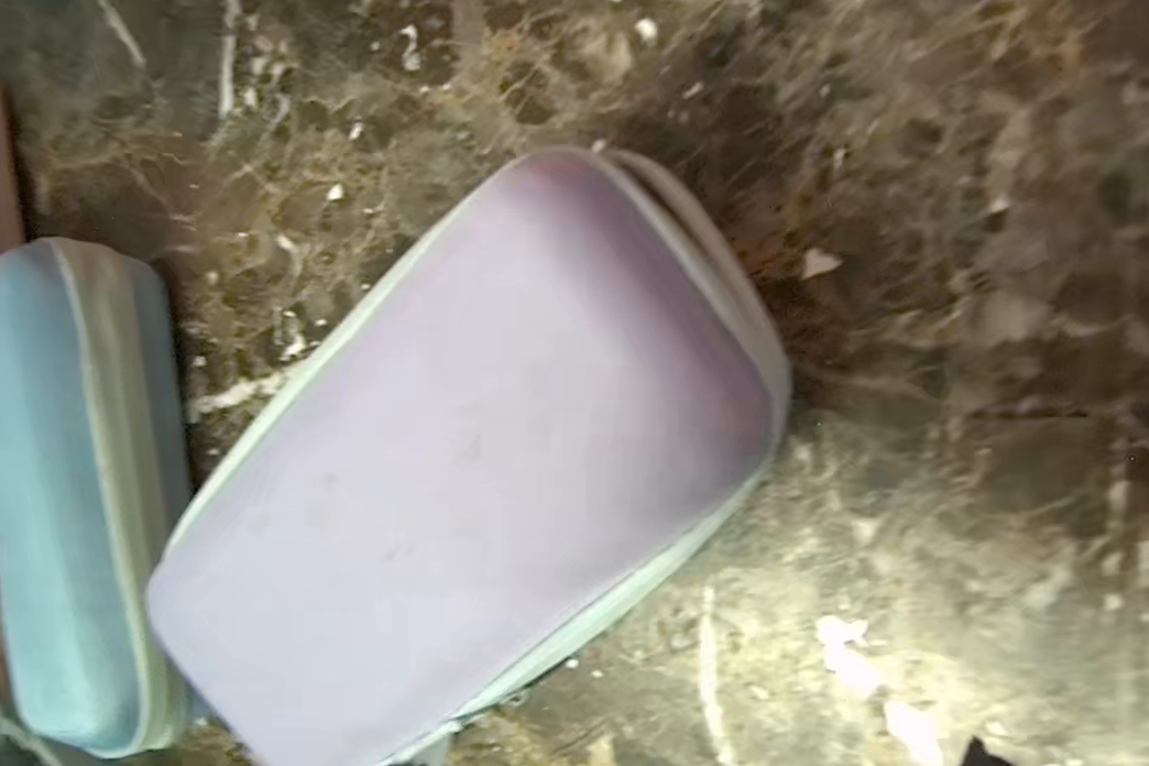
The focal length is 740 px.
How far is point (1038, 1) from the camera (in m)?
0.14
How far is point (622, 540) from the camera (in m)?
0.14
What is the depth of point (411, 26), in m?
0.22
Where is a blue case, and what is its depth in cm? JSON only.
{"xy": [65, 316], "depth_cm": 24.9}
